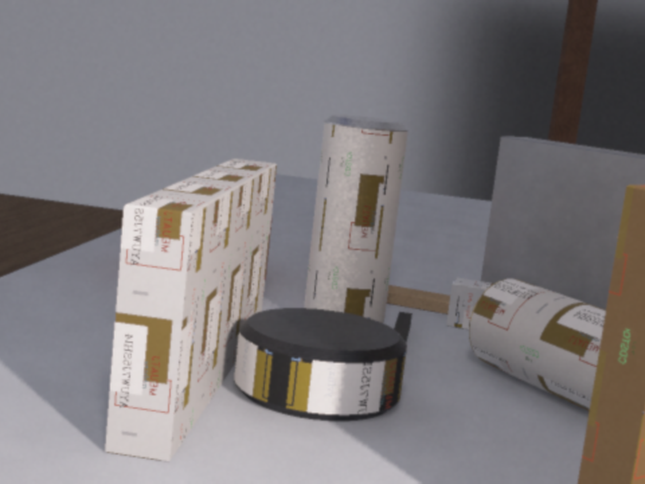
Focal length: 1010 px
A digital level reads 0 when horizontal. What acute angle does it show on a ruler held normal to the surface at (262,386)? Approximately 0°
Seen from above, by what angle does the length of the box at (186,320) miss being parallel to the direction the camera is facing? Approximately 5°
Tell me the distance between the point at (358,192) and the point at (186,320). Approximately 0.24 m
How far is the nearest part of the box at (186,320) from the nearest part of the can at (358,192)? Approximately 0.04 m
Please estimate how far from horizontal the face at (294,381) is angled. Approximately 90°
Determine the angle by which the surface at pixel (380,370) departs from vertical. Approximately 0°
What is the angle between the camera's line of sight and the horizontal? Approximately 10°
